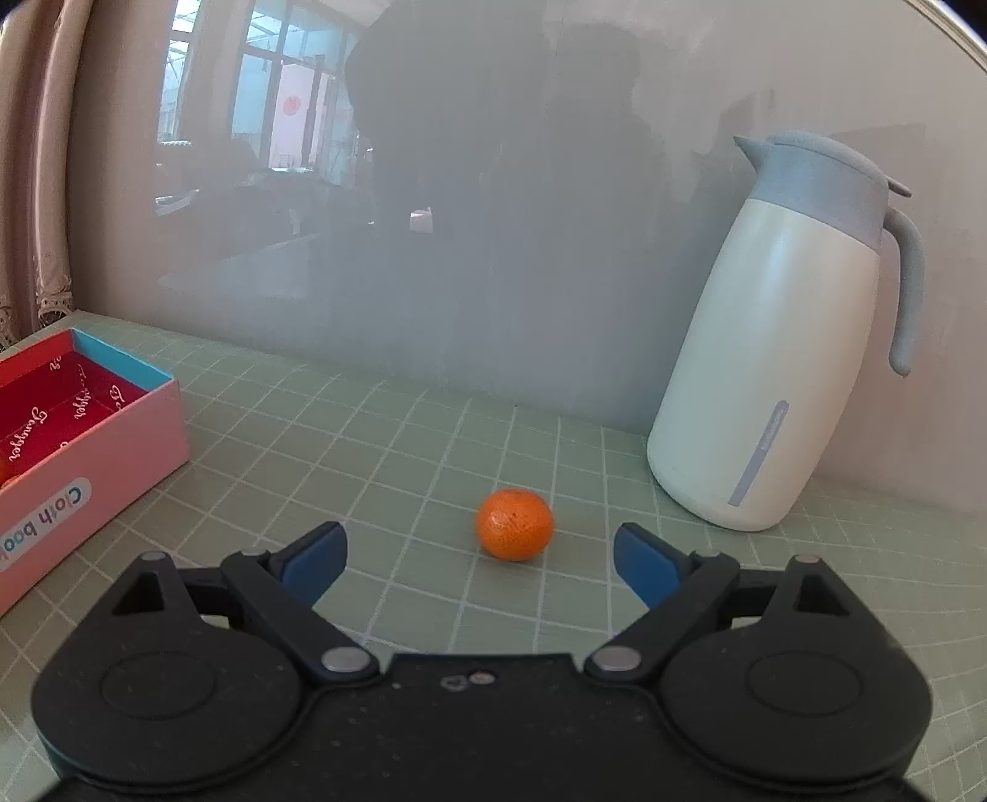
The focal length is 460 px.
### To drag the jug away from the tangerine at 516,522, should I pull it leftward in the picture?
[A] no
[B] yes
[A]

### Does nudging the jug toward the right edge of the picture mean closing in on the tangerine at 516,522 sideways?
[A] no
[B] yes
[A]

### Which side of the photo, top or bottom, should a crop start from so that the tangerine at 516,522 disappears before the jug?
[A] top
[B] bottom
[B]

